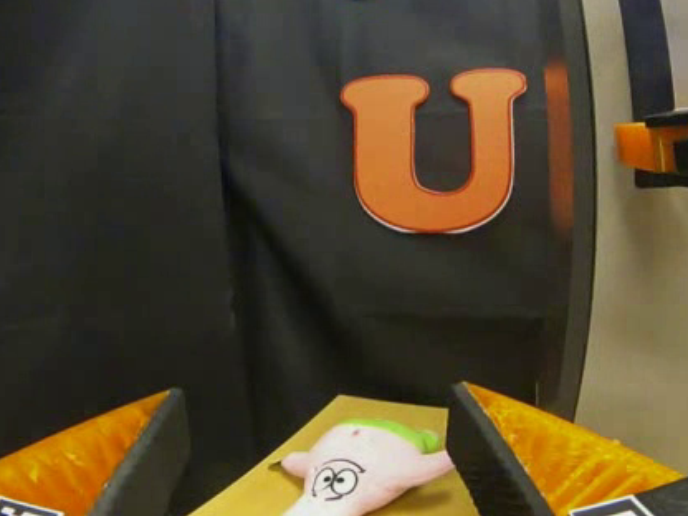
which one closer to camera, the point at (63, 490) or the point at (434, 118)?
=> point at (63, 490)
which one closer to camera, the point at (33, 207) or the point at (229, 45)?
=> point at (33, 207)
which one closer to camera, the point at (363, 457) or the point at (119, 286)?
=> point at (363, 457)
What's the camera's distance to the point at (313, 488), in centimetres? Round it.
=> 57
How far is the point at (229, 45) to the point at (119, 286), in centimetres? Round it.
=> 57
